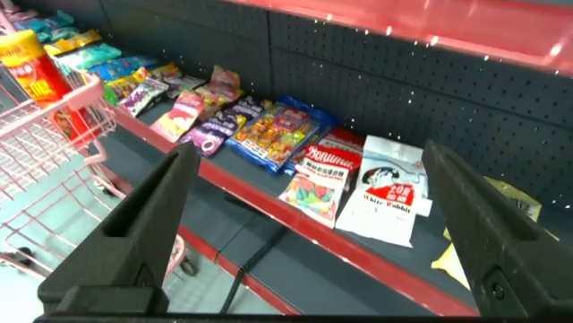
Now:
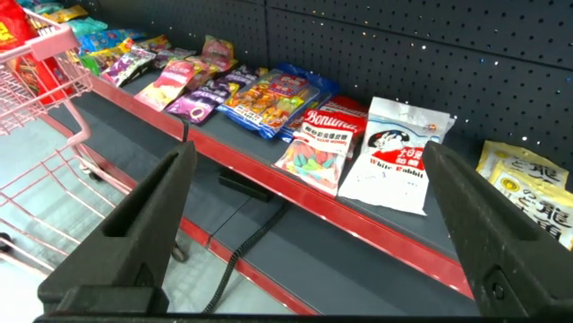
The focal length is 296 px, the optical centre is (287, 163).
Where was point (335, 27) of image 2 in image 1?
[333, 69]
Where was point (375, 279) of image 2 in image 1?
[371, 294]
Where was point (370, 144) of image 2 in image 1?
[364, 181]
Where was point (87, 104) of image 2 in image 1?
hidden
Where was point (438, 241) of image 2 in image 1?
[422, 272]
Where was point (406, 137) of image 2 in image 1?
[397, 174]
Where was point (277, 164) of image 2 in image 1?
[280, 197]
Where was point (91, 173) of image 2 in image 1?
[105, 189]
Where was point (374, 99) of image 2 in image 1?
[368, 137]
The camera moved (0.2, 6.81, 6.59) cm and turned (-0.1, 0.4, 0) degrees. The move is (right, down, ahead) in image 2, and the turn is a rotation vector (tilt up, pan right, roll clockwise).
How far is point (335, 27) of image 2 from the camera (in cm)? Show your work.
Same point in image 1: (333, 69)
Lens distortion: small
Corrected for the turn = (333, 69) rotated by (0.1, -0.4, 0) degrees = (331, 69)
Shift in y = 69 - 27 = 42 px
Pixels from centre = 69 - 163 = -94 px
Depth = (focal length * move down - pixels from centre * move ahead) / shift = (296 * 6.81 - (-94) * 6.59) / 42 = (2015.76 - (-619.46)) / 42 = 2635.22 / 42 = 62.7 cm
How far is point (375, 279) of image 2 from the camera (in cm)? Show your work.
Same point in image 1: (371, 294)
Lens distortion: small
Corrected for the turn = (371, 294) rotated by (0.1, -0.4, 0) degrees = (369, 293)
Shift in y = 293 - 279 = 14 px
Pixels from centre = 293 - 163 = 130 px
Depth = (focal length * move down - pixels from centre * move ahead) / shift = (296 * 6.81 - 130 * 6.59) / 14 = (2015.76 - 856.7) / 14 = 1159.06 / 14 = 82.8 cm
